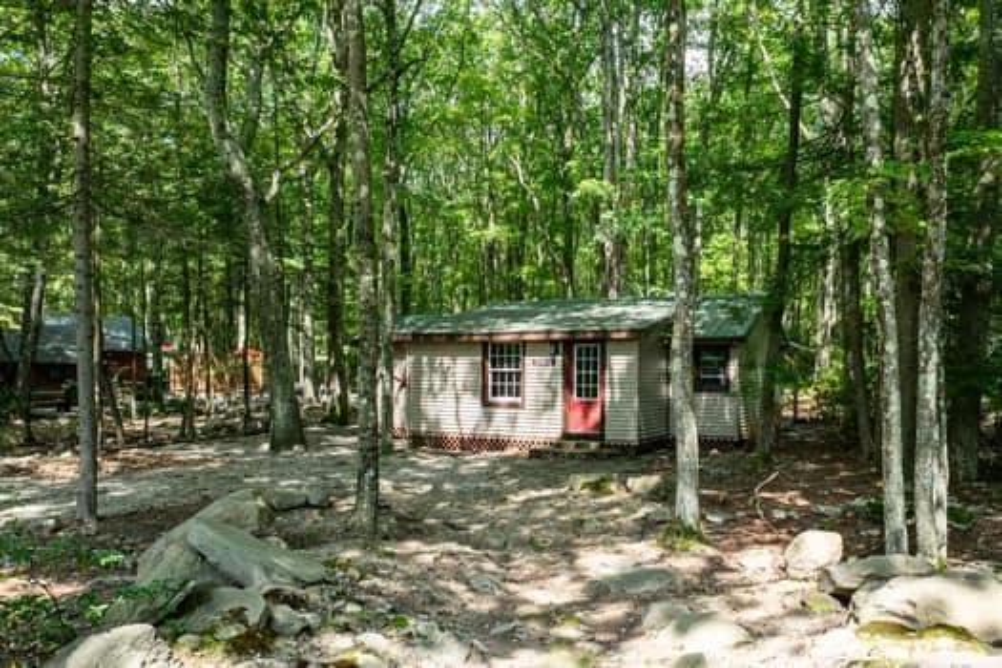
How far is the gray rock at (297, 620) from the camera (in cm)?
564.5
